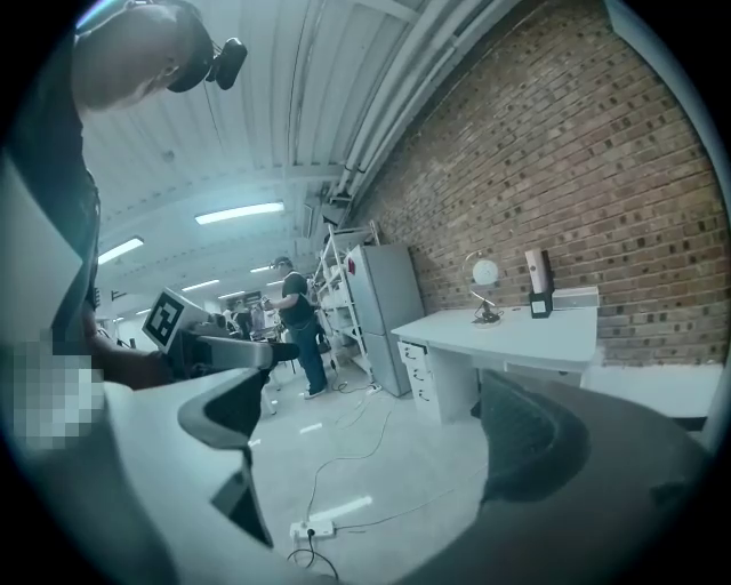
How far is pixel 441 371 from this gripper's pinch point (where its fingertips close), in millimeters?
1171

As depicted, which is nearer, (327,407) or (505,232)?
(505,232)

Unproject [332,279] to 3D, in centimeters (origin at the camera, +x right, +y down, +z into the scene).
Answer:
(-46.3, -15.0, 239.7)

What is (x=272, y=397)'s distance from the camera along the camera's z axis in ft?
6.47

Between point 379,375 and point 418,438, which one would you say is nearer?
point 418,438

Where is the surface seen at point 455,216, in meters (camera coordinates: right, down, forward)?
(0.689, -0.567, 1.184)

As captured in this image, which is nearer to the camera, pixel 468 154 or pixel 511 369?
pixel 511 369

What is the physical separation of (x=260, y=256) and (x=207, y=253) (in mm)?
1314

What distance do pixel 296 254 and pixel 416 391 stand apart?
4096 mm

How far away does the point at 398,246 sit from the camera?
166.6cm

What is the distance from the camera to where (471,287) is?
1.22 metres

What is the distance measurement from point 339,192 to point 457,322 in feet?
6.94

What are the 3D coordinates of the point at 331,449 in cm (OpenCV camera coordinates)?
(-25.2, 118.5, 99.5)

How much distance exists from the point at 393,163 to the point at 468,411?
2400 mm

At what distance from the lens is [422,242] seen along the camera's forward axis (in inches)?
62.45

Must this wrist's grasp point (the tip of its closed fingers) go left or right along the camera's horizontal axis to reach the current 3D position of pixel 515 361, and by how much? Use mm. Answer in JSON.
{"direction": "right", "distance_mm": 542}

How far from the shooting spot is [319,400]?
1.75 m

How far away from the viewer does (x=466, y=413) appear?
3.340 feet

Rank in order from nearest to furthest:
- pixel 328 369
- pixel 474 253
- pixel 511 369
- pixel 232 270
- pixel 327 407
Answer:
pixel 511 369 → pixel 474 253 → pixel 327 407 → pixel 328 369 → pixel 232 270

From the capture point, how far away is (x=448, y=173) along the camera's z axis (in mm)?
1103

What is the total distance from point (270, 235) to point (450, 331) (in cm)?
382.9

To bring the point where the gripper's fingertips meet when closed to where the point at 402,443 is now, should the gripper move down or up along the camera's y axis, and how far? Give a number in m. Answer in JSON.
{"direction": "down", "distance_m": 1.003}

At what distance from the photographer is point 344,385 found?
6.579 ft

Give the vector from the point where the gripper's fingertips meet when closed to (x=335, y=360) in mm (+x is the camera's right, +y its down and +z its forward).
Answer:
(-543, 1219, 2847)

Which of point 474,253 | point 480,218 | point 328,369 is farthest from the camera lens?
point 328,369

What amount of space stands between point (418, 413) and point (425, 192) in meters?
1.88

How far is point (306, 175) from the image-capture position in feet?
6.05
